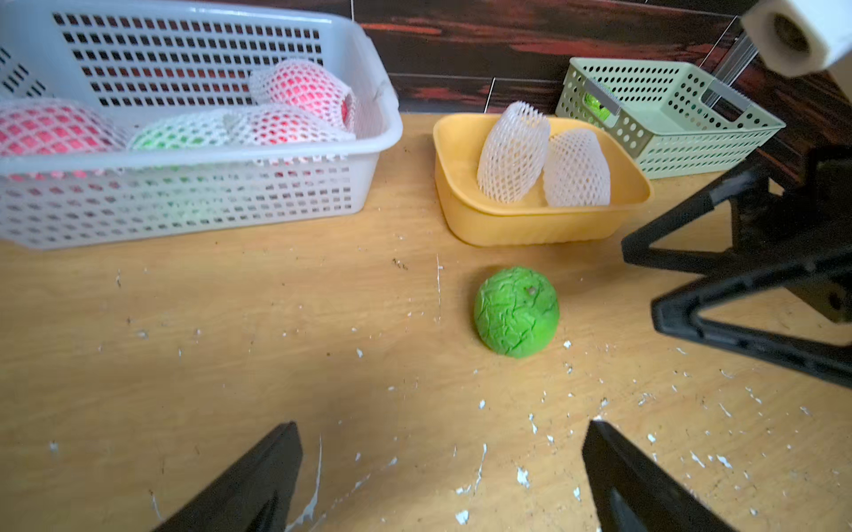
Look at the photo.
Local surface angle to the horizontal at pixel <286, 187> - 75 deg
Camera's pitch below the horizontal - 53 deg
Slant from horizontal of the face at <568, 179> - 45 deg
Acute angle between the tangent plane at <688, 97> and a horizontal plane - 86 deg
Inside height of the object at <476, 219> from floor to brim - 57 mm
